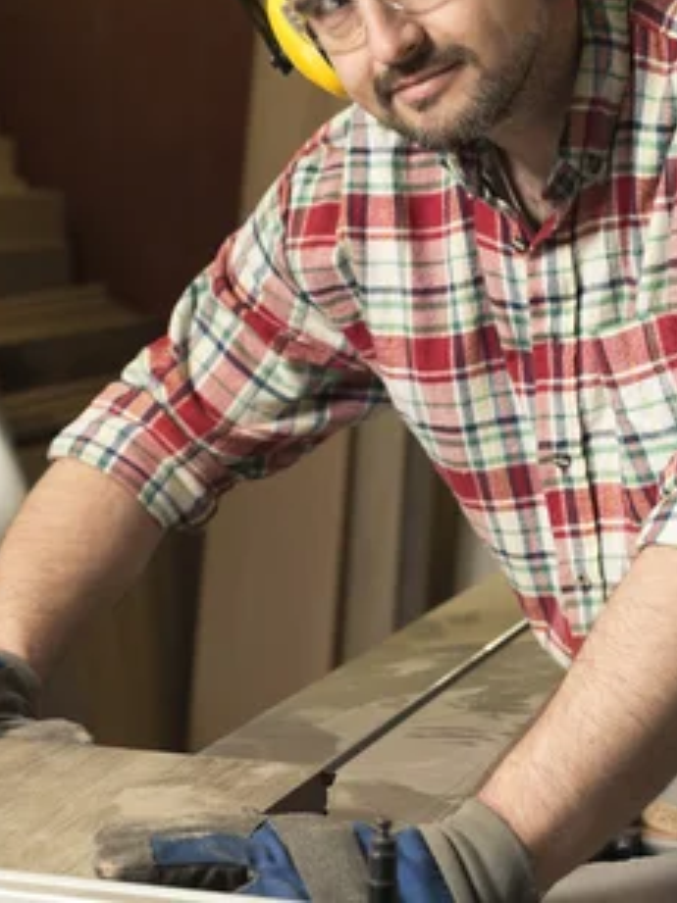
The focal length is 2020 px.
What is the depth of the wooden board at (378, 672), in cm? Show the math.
Opposite edges: (215, 755), (505, 583)
Physical span ≈ 39.3 cm
Span in the image = sqrt((505 - 215)^2 + (755 - 583)^2) = 337 px
Depth = focal length * physical span / span in the image = 2020 * 39.3 / 337 = 235.6 cm
